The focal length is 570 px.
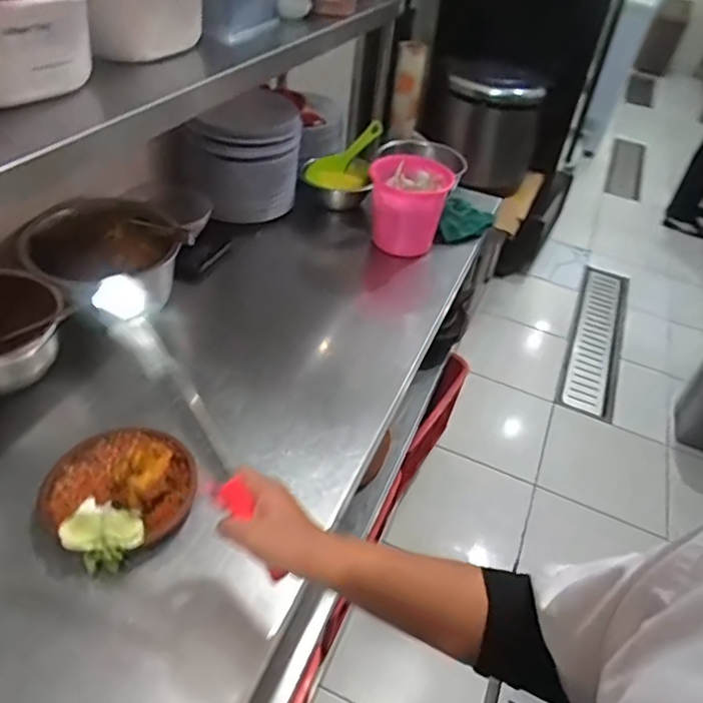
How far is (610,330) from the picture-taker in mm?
2431

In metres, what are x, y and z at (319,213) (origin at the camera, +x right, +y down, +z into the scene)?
(-0.067, -0.293, 1.213)

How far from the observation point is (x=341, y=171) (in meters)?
1.230

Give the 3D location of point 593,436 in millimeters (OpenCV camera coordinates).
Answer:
(870, 304, 2050)

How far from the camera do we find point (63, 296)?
2.559 ft

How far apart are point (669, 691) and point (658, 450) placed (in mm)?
2018

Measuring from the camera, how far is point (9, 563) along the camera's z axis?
0.777 m

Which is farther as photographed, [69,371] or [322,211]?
[322,211]

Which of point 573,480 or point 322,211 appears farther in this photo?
point 573,480

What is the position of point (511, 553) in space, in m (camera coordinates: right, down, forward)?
(0.468, 0.592, 1.672)

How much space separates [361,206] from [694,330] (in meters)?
1.930

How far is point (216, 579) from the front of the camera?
2.016ft

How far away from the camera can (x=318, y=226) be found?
48.23 inches

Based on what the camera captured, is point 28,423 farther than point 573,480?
No

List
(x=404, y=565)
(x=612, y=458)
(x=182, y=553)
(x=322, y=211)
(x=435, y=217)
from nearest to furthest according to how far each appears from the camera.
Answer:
(x=404, y=565) → (x=182, y=553) → (x=435, y=217) → (x=322, y=211) → (x=612, y=458)

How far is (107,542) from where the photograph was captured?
0.579 metres

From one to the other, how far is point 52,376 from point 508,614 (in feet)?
2.215

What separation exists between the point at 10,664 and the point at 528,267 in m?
2.537

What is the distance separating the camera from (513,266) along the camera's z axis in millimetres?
2618

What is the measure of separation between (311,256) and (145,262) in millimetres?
409

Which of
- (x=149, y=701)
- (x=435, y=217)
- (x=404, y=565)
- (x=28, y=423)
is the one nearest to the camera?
(x=404, y=565)

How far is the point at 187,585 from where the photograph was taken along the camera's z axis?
23.59 inches

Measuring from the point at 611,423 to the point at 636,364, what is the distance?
459 mm
